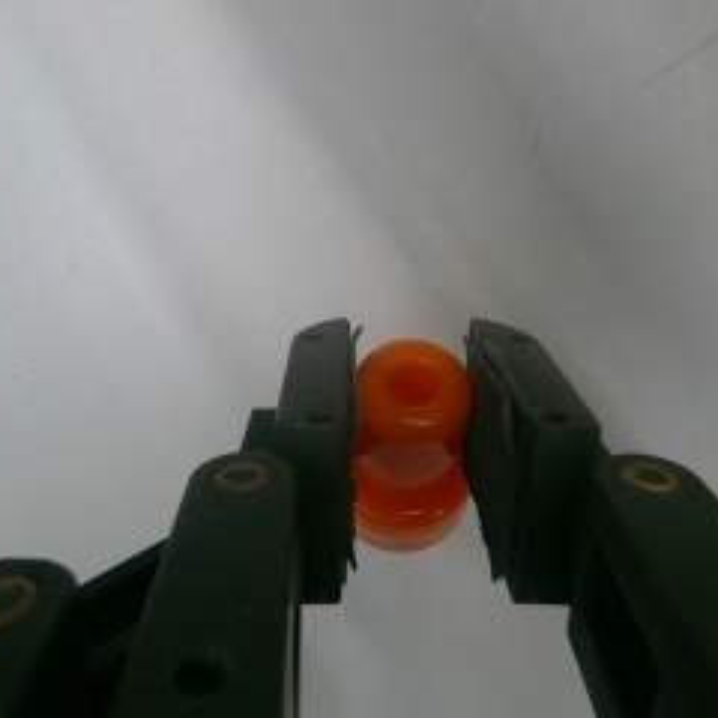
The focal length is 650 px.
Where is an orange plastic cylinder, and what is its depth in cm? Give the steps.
Pixel: (414, 384)
Edges: (408, 552), (415, 342)
Apparent size = √((415 - 408)² + (552 - 342)²) = 210 px
Actual size ≈ 3.4 cm
Distance = focal length · actual size / apparent size = 650 · 3.4 / 210 = 10.5 cm
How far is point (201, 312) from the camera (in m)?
0.160
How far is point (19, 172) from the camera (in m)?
0.165
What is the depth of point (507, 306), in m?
0.157
